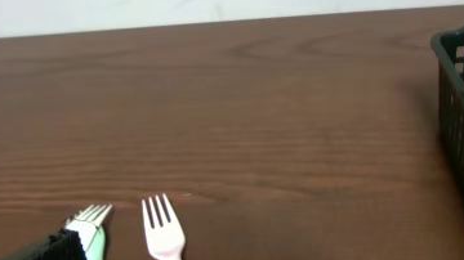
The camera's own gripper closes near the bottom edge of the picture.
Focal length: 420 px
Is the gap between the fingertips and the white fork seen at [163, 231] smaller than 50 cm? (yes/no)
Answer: Yes
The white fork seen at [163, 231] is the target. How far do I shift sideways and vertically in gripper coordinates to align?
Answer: 8.1 cm to the left / 14.6 cm down
